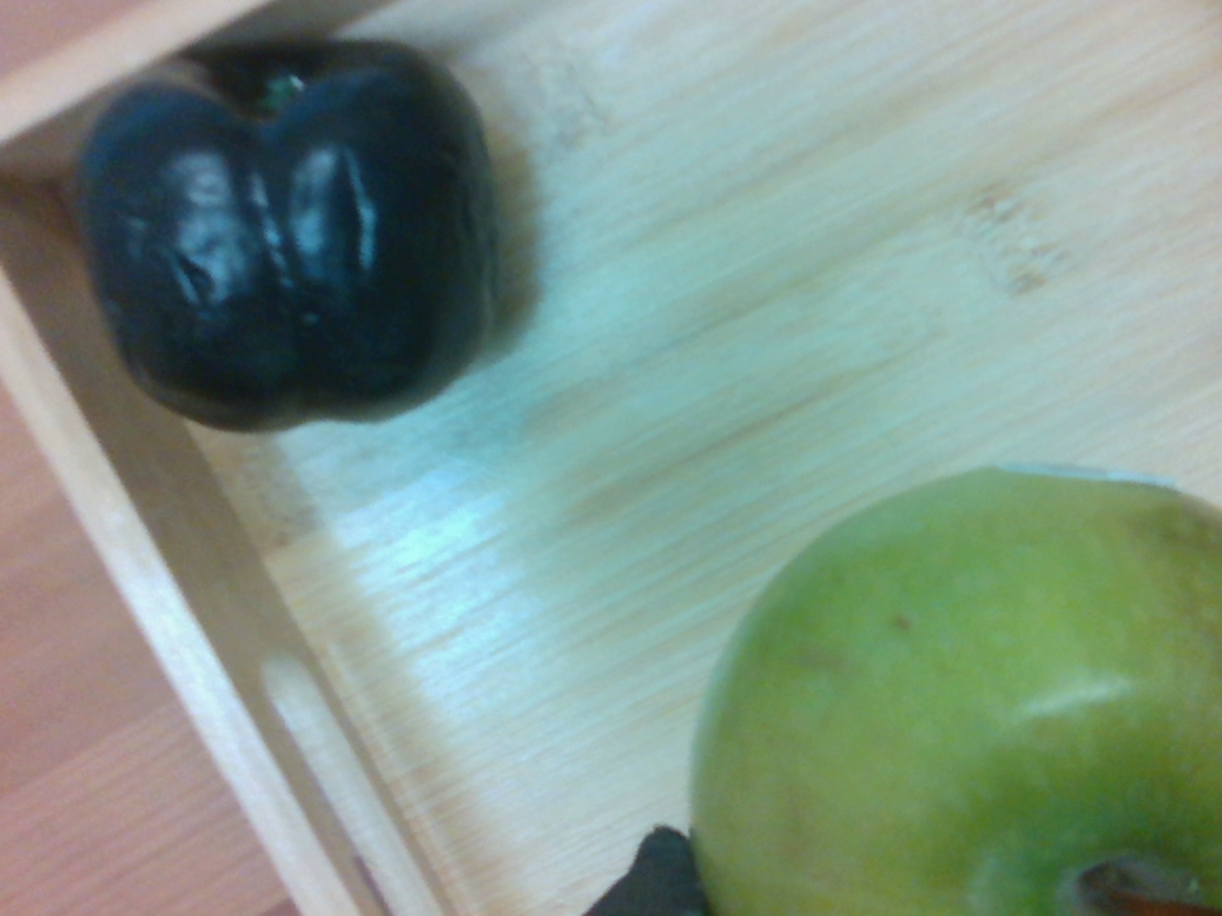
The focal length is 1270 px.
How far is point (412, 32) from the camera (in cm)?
22.0
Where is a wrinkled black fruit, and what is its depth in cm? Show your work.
Position in the image: (285, 224)
Edges: (88, 259), (496, 205)
Span in pixels = sqrt((496 - 88)**2 + (259 - 205)**2) = 412 px
Physical span ~ 5.8 cm
Distance = focal length * physical span / span in pixels = 1270 * 5.8 / 412 = 17.9 cm
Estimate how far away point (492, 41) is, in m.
0.222
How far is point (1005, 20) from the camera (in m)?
0.222
